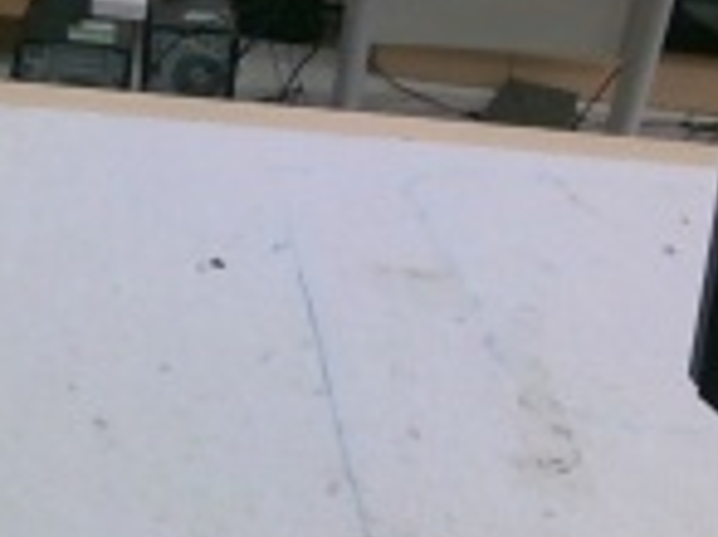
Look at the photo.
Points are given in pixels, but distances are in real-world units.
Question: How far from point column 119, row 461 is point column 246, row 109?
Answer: 27.1 cm

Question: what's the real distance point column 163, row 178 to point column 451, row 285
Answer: 12.0 cm

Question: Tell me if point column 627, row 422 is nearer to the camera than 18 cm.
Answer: no

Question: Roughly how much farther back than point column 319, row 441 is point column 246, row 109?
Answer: 22.1 cm

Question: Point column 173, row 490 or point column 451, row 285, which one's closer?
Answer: point column 173, row 490

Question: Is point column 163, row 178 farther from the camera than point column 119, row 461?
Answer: yes

